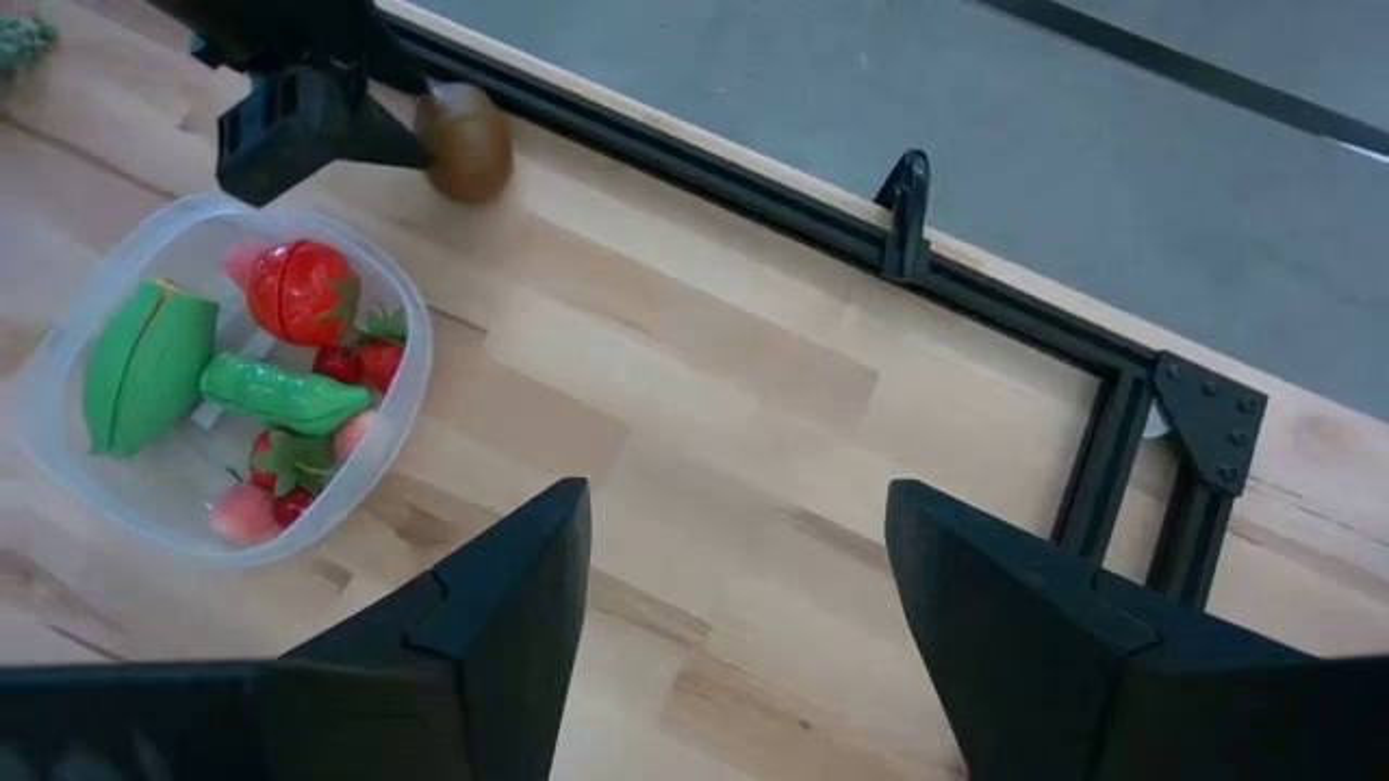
To get to the brown kiwi-like ball, what vertical direction in the photo does the strawberry at (x=335, y=359) need to move in? Up.
As the frame is displayed, does the long green pod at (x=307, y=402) sit down or up from the brown kiwi-like ball? Down.
Based on the photo, is the brown kiwi-like ball too wide to grip with fingers that open to 0.025 metres? True or false? True.
